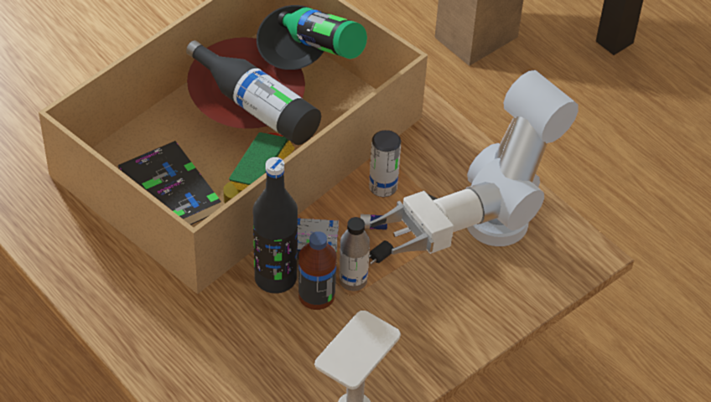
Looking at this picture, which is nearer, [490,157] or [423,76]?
[490,157]

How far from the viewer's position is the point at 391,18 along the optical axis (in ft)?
14.799

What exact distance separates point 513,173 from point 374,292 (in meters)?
0.327

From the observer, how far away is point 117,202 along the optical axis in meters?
2.853

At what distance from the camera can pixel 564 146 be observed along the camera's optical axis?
4.216 meters

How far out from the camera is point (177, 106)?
3124 millimetres

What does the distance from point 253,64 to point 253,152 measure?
229 mm

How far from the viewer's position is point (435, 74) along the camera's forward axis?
4371 millimetres

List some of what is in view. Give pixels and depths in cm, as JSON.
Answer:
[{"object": "book", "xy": [173, 182], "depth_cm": 296.3}]

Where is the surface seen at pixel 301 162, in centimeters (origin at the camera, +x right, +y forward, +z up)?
(-9.6, 285.9, 6.8)

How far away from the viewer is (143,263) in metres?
2.876

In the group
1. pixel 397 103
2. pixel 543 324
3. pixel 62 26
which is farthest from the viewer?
pixel 62 26

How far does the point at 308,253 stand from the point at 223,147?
1.357 feet

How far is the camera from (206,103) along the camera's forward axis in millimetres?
3019

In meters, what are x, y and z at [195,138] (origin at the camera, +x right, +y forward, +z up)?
(-0.305, 3.071, 0.119)

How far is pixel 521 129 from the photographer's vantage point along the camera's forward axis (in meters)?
2.769

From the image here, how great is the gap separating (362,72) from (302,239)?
1.459ft

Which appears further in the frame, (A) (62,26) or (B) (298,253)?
(A) (62,26)
